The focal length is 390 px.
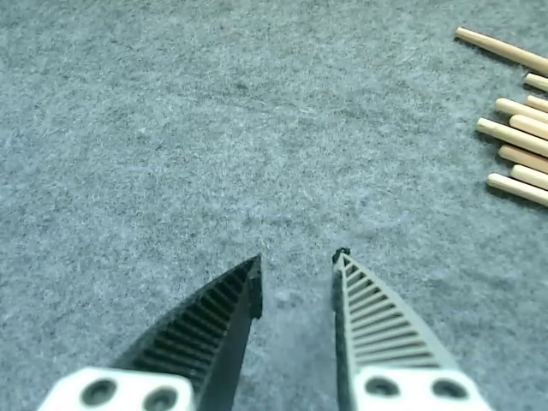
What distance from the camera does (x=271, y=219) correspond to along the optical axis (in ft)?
0.586

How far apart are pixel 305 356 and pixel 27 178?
7.13 inches

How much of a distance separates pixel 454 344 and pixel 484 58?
136 mm

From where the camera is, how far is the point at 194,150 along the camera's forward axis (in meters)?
0.203

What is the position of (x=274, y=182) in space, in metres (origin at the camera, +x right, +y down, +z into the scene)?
(0.000, -0.010, 0.186)

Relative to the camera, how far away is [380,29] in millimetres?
209

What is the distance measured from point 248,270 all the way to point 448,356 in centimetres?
6.1

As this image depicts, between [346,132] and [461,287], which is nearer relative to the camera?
[461,287]

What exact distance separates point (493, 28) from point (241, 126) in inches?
5.39

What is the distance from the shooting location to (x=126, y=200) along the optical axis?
199 mm

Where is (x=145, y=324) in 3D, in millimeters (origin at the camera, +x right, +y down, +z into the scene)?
(-57, 53, 172)

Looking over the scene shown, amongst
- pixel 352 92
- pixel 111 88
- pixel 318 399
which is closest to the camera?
pixel 318 399

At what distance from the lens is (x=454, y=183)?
16.8 centimetres

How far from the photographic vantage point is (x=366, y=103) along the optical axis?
0.193m

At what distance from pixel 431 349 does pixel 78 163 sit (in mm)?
202

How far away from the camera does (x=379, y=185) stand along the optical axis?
0.175 m

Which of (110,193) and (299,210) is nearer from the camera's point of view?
(299,210)

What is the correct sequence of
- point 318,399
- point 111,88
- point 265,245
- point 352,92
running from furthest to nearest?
point 111,88 > point 352,92 > point 265,245 > point 318,399

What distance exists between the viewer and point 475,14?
201mm

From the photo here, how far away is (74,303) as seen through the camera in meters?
0.182

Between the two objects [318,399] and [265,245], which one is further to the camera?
[265,245]

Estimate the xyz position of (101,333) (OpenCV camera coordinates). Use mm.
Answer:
(-77, 58, 174)

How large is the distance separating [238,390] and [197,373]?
8.2cm
